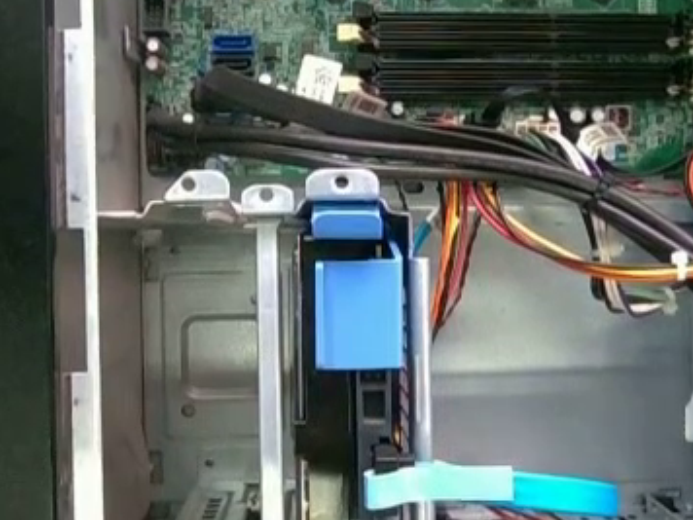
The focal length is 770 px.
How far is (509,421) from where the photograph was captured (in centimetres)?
34.5

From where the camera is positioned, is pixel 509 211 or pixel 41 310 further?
pixel 509 211

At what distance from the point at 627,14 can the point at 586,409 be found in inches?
6.88

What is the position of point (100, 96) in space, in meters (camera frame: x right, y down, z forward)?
(-0.084, -0.056, 0.265)

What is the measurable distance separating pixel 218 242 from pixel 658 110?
199mm

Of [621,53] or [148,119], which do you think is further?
[621,53]

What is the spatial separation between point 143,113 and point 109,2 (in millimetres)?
52

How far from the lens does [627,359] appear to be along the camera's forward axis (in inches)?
13.70

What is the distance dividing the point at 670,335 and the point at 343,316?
22.1 centimetres

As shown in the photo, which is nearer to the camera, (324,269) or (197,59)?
(324,269)

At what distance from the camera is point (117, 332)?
0.954 feet

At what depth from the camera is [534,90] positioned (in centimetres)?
31.6

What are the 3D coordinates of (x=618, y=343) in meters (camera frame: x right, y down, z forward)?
(0.124, 0.038, 0.348)

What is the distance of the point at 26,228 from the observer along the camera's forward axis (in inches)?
6.46

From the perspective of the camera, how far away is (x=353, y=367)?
0.605ft

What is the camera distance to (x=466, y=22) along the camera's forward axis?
0.317m

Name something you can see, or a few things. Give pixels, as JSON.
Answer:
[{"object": "blue flat cable", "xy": [495, 491]}]

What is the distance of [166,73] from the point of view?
0.318m
